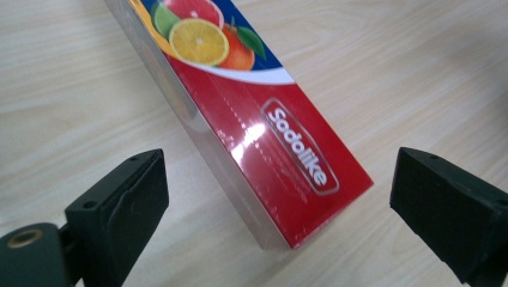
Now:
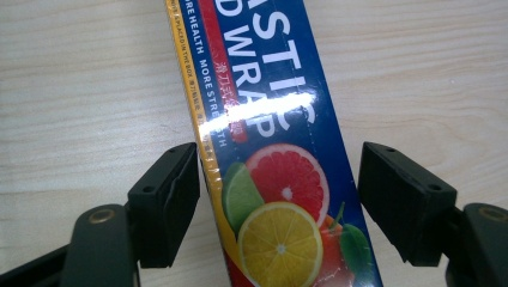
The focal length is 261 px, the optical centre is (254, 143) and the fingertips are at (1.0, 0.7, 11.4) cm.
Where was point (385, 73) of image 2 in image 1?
out of view
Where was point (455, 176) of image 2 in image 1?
[330, 48]
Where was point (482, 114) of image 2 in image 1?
[332, 12]
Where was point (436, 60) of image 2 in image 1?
out of view
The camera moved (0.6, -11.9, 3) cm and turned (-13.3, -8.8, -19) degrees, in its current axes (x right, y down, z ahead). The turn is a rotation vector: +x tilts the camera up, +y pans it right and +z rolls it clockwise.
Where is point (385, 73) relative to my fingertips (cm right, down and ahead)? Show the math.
Match in image 1: out of view, so can't triangulate
Depth by eye ~ 15.8 cm
Right of the camera = (x - centre x) * depth / focal length = (385 - 254) * 15.8 / 261 = 7.9 cm
Down from the camera = (y - centre y) * depth / focal length = (73 - 143) * 15.8 / 261 = -4.2 cm
Offset = (right, down, depth) - fingertips = (7.9, -4.2, 15.8) - (1.0, 0.7, 11.4) = (6.9, -4.9, 4.4) cm
Is that point where the fingertips would close? no
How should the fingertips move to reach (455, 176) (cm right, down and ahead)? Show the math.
Match in image 1: (330, 48)
Lens distortion: small
Corrected for the turn = (330, 48) rotated by (13.3, 8.8, 19) degrees = (431, 7)
Parallax in y = 7 - 176 = -169 px
Pixels from centre = 7 - 143 = -136 px
Depth = (focal length * move down - pixels from centre * move ahead) / parallax = (261 * (-11.9) - (-136) * 3) / (-169) = (-3105.9 - (-408)) / (-169) = -2697.9 / (-169) = 16.0 cm
Right of the camera ~ 12.5 cm
Down from the camera ~ 2.0 cm
Offset = (right, down, depth) - fingertips = (12.5, 2.0, 16.0) - (1.0, 0.7, 11.4) = (11.5, 1.3, 4.6) cm
Is that point where the fingertips would close? no
